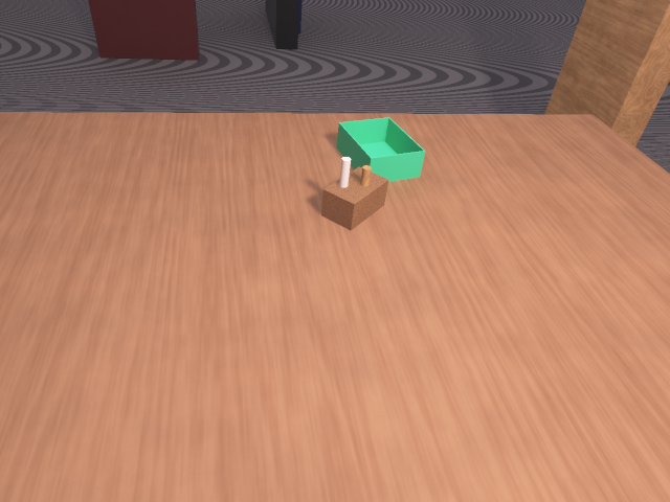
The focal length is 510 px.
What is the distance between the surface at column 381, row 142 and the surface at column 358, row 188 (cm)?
Around 19 cm
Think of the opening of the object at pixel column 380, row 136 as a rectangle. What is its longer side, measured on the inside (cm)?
Around 10 cm
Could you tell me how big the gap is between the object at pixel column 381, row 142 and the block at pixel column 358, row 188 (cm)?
Around 2 cm
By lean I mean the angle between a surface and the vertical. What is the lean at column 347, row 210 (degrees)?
Around 0 deg
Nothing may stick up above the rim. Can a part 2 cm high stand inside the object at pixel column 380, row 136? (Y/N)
Y
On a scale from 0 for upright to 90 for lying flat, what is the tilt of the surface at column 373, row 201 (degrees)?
Around 0 deg
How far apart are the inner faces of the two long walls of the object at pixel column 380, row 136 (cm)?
Around 8 cm
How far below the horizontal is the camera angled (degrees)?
Around 39 deg
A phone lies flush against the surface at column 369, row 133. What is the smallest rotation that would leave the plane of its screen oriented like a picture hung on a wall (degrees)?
Around 0 deg
